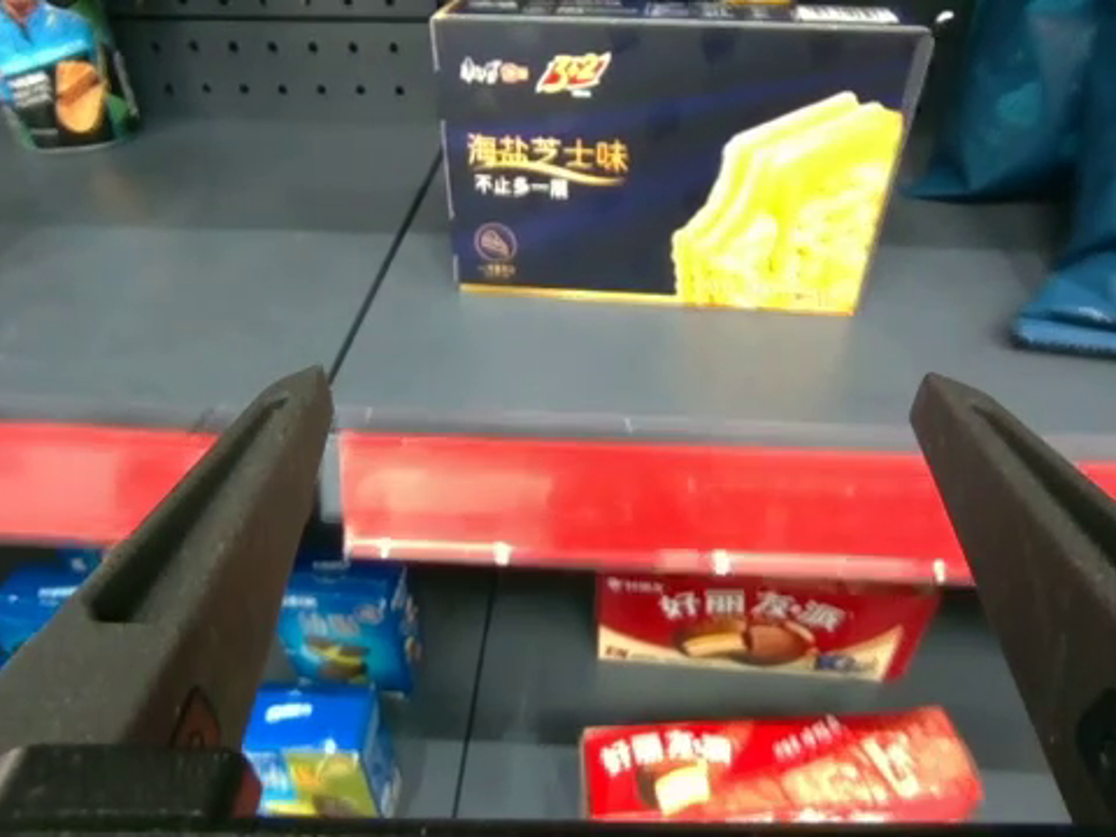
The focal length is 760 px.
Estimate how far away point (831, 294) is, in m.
0.341
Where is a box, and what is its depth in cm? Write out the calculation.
Position in the image: (842, 628)
Endpoints: (598, 613), (921, 635)
Size in the image = √((921 - 598)² + (635 - 613)²) = 324 px
Actual size ≈ 26.9 cm
Depth = focal length · actual size / size in the image = 760 · 26.9 / 324 = 63.1 cm
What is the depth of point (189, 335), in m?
0.301
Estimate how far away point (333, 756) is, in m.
0.475
